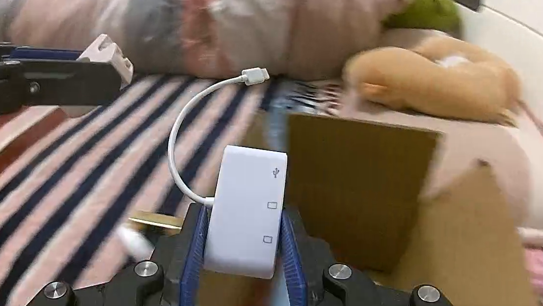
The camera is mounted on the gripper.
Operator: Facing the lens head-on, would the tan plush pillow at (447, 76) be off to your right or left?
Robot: left
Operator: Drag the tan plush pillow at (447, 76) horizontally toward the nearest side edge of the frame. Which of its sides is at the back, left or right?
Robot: left
